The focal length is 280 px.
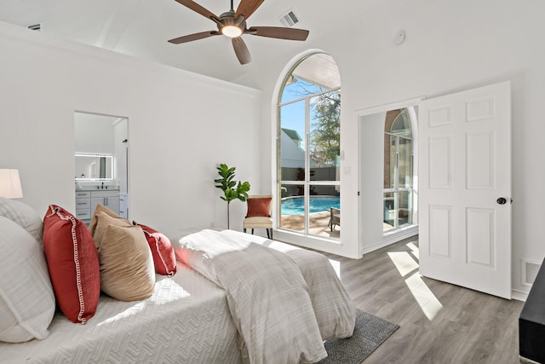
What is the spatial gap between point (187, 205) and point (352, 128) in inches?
112

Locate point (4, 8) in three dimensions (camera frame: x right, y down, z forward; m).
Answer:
(-3.37, -2.19, 3.50)

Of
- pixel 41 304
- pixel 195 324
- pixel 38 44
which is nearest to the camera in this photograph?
pixel 41 304

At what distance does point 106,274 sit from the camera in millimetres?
1380

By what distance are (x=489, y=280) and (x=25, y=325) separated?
138 inches

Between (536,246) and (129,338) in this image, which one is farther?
(536,246)

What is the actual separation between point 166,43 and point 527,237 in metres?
5.51

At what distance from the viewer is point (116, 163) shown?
6164mm

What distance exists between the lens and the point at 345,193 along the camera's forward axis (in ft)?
13.5

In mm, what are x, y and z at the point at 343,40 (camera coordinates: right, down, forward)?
(1043, -2074, 4074)

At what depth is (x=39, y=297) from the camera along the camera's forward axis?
1091mm

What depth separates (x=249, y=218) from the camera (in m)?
4.74

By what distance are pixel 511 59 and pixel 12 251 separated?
155 inches

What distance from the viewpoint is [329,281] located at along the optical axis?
1.86 meters

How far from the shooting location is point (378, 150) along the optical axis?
4457mm

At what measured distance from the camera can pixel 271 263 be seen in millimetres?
1614

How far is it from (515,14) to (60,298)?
4.11 metres

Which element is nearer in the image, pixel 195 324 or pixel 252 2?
pixel 195 324

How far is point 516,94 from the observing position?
265 centimetres

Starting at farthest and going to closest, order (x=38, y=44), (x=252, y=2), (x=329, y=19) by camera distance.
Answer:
(x=329, y=19) > (x=38, y=44) > (x=252, y=2)

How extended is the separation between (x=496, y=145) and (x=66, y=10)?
5537 mm

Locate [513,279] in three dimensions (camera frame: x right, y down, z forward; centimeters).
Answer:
(231, 93, 266)

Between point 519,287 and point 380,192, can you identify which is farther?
point 380,192
